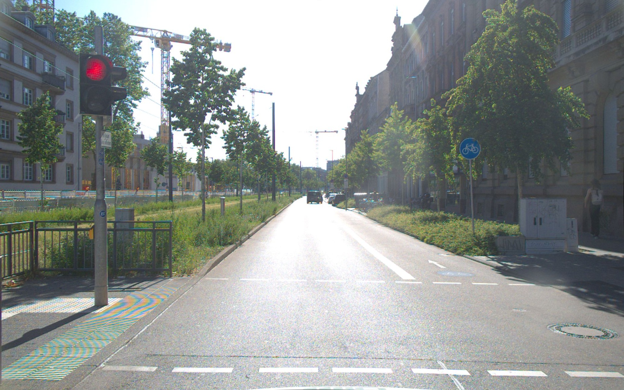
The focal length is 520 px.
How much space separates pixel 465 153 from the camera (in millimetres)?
15293

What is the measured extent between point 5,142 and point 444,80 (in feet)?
118

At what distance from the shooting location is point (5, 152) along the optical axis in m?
43.0

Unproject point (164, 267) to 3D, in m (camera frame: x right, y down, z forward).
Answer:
(-2.81, 1.32, 9.67)

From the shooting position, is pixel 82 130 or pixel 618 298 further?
pixel 82 130

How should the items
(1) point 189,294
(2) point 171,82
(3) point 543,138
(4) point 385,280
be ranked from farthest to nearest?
(2) point 171,82 → (3) point 543,138 → (4) point 385,280 → (1) point 189,294

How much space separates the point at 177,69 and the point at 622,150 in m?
14.8

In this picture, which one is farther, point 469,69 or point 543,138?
point 469,69

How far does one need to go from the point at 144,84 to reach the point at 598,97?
55.3 m

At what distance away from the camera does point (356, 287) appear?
29.0 ft

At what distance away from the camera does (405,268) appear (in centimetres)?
1120

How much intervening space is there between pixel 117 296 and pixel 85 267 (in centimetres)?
276

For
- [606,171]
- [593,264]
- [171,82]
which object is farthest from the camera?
[606,171]

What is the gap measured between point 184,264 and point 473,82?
1025 centimetres

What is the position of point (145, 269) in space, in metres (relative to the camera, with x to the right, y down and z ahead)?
(-3.07, 1.33, 9.39)

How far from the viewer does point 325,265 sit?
37.2ft

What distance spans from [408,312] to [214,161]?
234ft

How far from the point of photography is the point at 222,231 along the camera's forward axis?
14432mm

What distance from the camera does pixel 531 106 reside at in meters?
14.7

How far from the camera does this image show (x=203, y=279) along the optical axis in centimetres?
923

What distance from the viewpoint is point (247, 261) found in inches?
464

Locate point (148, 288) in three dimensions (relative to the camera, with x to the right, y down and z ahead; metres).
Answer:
(-2.65, 1.44, 8.24)

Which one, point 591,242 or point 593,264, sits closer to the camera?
point 593,264
